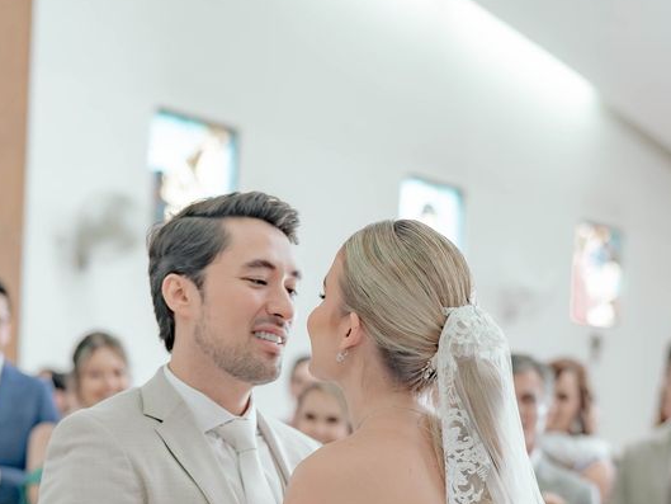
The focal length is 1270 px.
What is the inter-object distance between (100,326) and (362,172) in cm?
372

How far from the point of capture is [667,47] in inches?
534

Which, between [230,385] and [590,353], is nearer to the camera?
[230,385]

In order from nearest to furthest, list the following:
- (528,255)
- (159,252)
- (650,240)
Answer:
1. (159,252)
2. (528,255)
3. (650,240)

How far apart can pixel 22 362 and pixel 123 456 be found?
569 centimetres

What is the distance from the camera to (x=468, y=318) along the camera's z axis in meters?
2.15

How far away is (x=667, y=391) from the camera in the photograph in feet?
17.3

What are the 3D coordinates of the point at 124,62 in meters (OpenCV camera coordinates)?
(-1.44, -1.30, 8.71)

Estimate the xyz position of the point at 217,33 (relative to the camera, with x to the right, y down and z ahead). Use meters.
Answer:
(-0.89, -1.64, 9.57)

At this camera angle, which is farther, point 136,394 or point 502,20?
point 502,20

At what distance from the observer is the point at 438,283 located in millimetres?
2187

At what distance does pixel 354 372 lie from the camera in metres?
2.21

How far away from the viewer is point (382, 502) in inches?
79.7

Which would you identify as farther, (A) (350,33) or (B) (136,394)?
(A) (350,33)

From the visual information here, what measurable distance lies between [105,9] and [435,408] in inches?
265

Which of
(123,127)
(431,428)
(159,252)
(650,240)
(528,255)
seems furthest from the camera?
(650,240)

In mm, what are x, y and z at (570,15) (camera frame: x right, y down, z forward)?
(2293, -2306, 12478)

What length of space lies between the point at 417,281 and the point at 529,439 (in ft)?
7.86

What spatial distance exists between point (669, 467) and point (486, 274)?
8.66 meters

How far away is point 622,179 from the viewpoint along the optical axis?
57.7 feet

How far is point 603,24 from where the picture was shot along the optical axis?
12.7 m

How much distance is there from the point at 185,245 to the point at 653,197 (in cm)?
1699

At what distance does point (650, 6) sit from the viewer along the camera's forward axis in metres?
11.9
